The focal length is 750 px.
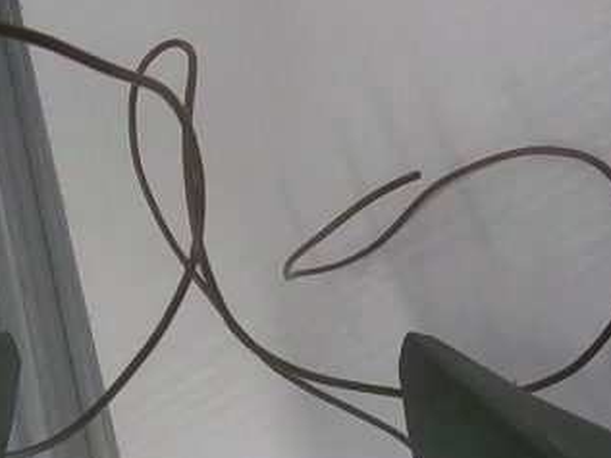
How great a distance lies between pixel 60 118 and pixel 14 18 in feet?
0.22

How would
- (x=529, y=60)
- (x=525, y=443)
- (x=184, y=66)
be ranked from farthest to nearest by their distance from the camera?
(x=184, y=66) > (x=529, y=60) > (x=525, y=443)

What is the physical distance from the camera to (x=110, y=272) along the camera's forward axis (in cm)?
28.0

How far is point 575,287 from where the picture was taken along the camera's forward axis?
18.8 centimetres

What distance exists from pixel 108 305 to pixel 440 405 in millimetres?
177

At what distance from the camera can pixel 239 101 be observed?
10.11 inches

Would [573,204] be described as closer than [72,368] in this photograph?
Yes

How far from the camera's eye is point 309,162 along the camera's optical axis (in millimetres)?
237

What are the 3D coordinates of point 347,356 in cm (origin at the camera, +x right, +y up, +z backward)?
(1.2, -3.7, -21.8)

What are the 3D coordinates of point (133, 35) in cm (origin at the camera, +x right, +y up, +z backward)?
(-6.7, 7.6, -29.3)

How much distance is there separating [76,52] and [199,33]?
0.07 meters

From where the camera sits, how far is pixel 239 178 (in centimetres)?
25.2

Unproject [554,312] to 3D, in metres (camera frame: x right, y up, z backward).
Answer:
(0.060, -0.021, -0.190)

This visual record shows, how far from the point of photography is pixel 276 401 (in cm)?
23.0

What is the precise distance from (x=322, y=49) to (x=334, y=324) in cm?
8.6

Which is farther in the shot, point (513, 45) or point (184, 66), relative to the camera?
point (184, 66)

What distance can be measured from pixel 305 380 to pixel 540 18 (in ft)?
0.38

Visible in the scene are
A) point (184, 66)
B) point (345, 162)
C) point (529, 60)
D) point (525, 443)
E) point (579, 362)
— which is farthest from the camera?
point (184, 66)

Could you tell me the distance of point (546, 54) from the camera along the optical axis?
0.20 meters

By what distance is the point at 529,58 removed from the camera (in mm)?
204

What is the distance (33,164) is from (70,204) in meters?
0.04

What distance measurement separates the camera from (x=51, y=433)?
0.29 metres

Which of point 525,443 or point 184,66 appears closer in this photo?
point 525,443
